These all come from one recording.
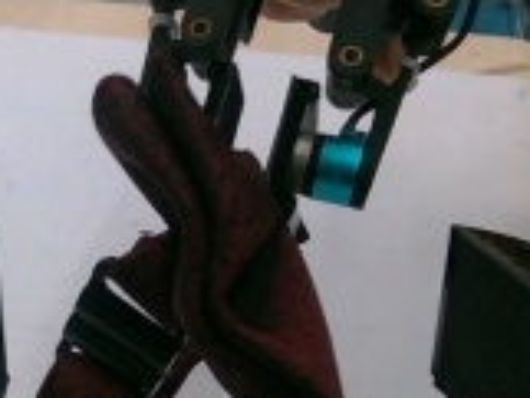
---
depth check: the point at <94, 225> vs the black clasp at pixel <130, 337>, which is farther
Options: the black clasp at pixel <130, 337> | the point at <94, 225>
the point at <94, 225>

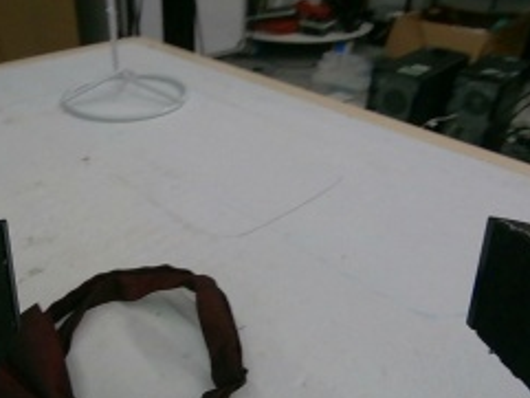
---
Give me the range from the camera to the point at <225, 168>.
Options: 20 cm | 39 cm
39 cm

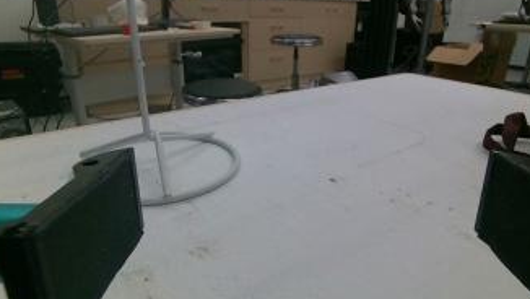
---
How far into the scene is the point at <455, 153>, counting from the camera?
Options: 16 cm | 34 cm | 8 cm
34 cm

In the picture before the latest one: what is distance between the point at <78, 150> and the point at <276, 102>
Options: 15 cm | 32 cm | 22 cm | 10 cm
22 cm

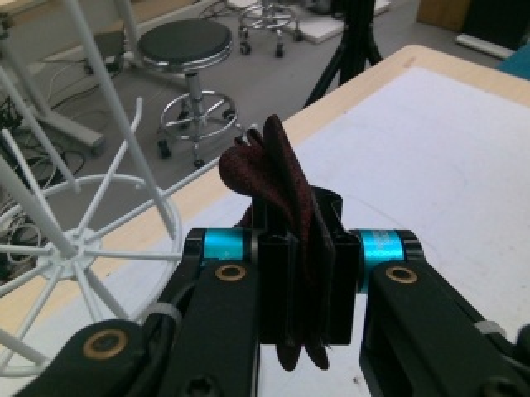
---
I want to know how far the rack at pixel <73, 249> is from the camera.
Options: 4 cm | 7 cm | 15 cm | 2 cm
15 cm

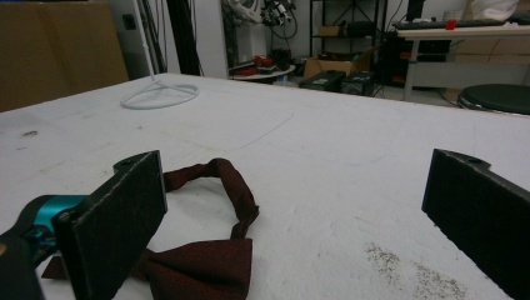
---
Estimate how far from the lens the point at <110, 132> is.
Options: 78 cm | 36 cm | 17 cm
36 cm

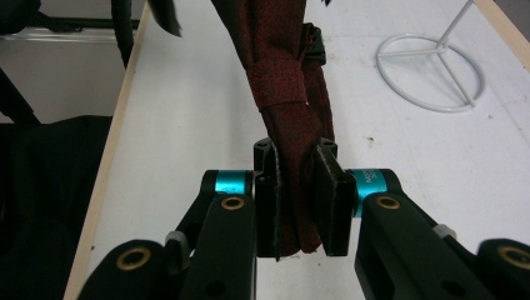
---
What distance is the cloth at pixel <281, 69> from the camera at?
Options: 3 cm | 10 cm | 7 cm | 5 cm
10 cm

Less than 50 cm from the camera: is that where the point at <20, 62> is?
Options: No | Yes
No

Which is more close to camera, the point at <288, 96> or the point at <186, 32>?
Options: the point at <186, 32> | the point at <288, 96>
the point at <288, 96>

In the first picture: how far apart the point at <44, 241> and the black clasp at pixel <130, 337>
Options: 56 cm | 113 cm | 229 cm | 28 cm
28 cm

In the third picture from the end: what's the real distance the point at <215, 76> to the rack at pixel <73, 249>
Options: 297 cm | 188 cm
188 cm

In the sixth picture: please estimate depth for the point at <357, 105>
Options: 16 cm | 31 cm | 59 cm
31 cm

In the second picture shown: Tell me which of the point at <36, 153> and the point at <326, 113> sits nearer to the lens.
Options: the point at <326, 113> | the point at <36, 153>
the point at <36, 153>

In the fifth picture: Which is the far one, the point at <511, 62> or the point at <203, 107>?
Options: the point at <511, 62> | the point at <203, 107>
the point at <511, 62>

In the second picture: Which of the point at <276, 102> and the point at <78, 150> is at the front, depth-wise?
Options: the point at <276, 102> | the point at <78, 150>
the point at <78, 150>

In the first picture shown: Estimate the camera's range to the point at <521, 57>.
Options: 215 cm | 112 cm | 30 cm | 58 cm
58 cm

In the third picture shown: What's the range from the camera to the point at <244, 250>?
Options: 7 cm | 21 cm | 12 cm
21 cm

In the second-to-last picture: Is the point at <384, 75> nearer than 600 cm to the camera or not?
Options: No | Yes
Yes

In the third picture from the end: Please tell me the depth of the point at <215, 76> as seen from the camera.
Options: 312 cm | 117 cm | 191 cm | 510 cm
191 cm

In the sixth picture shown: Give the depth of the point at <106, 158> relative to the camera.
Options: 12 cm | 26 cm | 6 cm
26 cm

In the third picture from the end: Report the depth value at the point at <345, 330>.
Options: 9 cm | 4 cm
9 cm

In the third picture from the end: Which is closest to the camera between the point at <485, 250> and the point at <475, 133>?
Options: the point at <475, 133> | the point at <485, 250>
the point at <485, 250>

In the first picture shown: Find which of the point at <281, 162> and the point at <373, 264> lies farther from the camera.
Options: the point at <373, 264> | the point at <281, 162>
the point at <373, 264>

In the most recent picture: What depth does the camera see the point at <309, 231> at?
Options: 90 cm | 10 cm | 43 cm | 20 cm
10 cm

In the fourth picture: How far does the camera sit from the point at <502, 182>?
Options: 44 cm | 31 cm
44 cm

